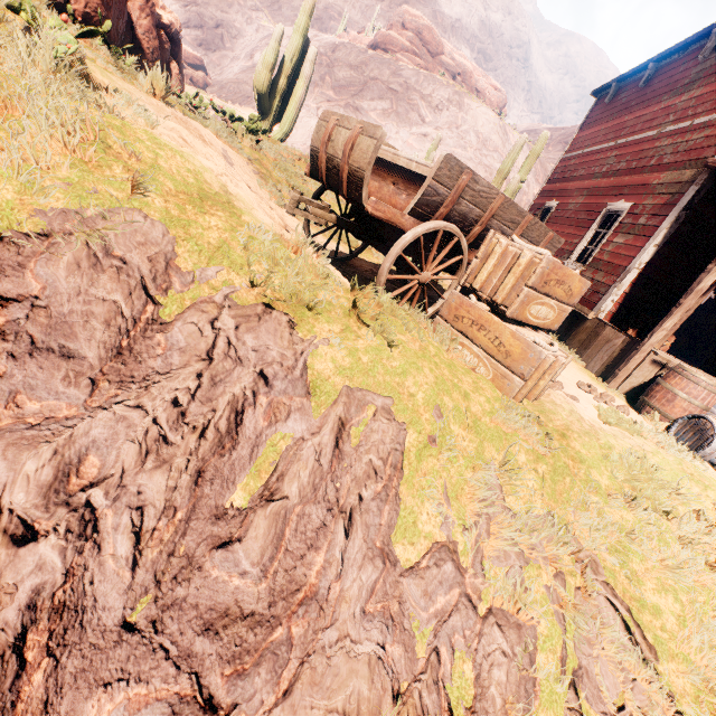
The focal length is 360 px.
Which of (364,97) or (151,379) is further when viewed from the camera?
(364,97)

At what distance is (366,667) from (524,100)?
94.0 metres

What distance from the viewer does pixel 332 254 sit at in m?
5.43

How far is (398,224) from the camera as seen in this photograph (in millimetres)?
3430

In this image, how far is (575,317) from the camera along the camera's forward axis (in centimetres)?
825

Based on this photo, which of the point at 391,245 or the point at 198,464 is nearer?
the point at 198,464

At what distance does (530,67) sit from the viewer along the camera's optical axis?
76312mm

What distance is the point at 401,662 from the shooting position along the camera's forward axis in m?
1.61

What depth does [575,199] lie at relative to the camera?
34.7 ft

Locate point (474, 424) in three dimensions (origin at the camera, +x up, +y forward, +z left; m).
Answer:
(-0.45, 2.42, -0.79)

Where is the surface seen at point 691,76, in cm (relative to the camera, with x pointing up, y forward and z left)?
(628, 798, -745)

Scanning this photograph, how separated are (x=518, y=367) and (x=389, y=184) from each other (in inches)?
92.7

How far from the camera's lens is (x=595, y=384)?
5938 millimetres

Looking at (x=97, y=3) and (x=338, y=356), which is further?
(x=97, y=3)

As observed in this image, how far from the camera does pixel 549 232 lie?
15.1ft

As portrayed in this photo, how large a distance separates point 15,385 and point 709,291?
8427mm

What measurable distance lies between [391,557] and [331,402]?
835 mm

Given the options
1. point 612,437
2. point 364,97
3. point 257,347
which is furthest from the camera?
point 364,97

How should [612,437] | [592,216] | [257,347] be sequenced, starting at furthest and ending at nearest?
[592,216] → [612,437] → [257,347]

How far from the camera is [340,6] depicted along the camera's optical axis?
5872 centimetres

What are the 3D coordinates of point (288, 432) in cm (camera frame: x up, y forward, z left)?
(-37, 177, 35)

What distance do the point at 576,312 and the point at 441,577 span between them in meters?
8.22

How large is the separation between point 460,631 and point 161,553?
1445 millimetres
